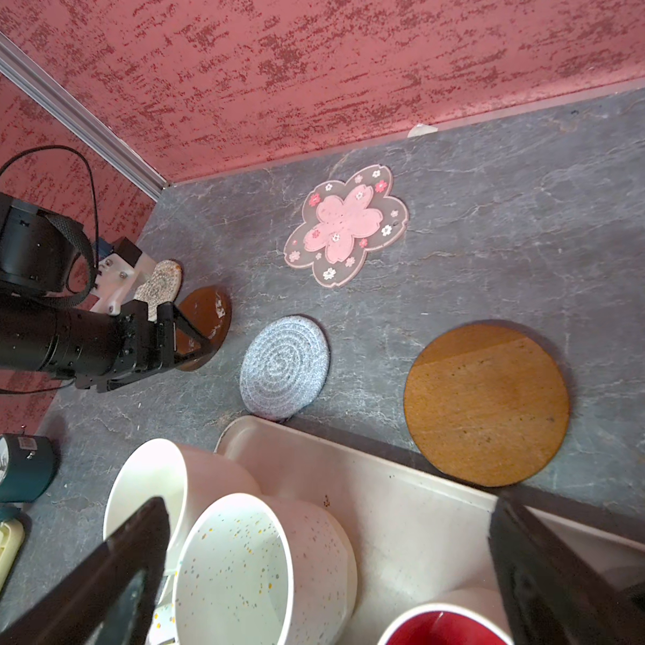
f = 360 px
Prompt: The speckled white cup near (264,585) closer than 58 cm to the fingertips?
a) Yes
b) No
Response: a

